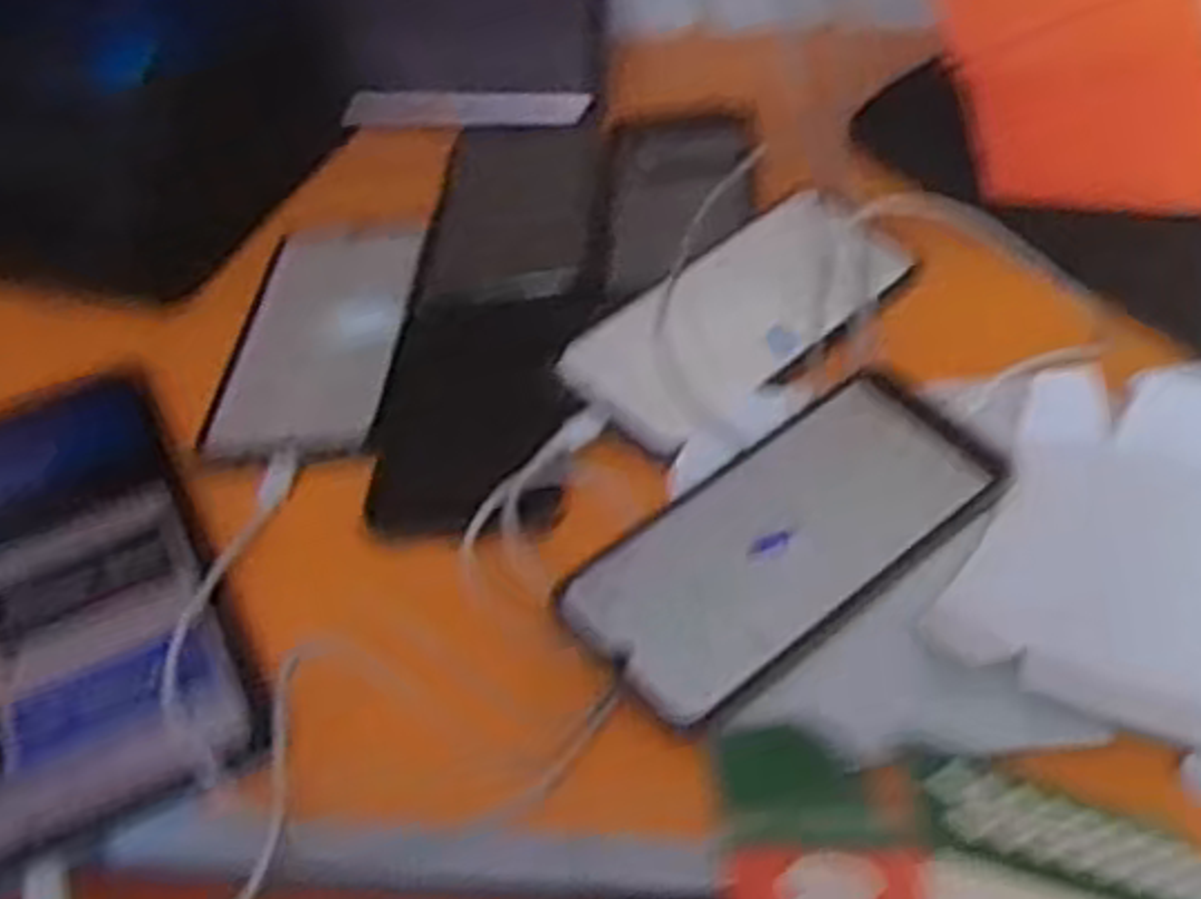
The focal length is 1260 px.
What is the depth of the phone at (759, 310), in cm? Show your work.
Opposite edges: (607, 419), (885, 234)
Physical size across the view ~ 14.6 cm
Size in the image = sqrt((885 - 607)**2 + (419 - 234)**2) = 334 px
Depth = focal length * physical size / size in the image = 1260 * 14.6 / 334 = 55.1 cm
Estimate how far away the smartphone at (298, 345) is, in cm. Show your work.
Opposite edges: (421, 229), (205, 463)
Physical size across the view ~ 14.6 cm
Size in the image = sqrt((421 - 205)**2 + (463 - 229)**2) = 318 px
Depth = focal length * physical size / size in the image = 1260 * 14.6 / 318 = 57.8 cm
